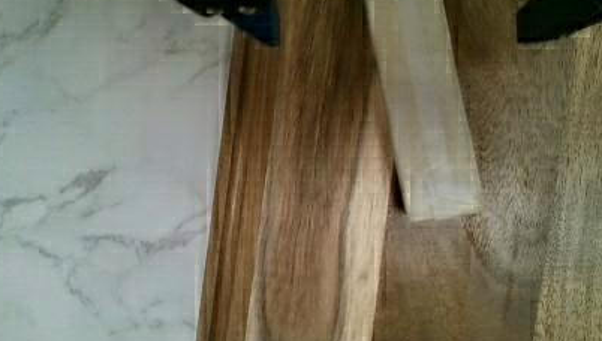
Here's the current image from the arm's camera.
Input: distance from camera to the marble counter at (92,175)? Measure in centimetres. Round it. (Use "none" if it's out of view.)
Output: around 28 centimeters
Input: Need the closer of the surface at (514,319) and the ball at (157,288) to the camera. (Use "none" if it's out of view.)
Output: none
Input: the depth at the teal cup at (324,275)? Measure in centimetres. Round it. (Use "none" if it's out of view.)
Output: none
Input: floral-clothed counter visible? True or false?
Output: false
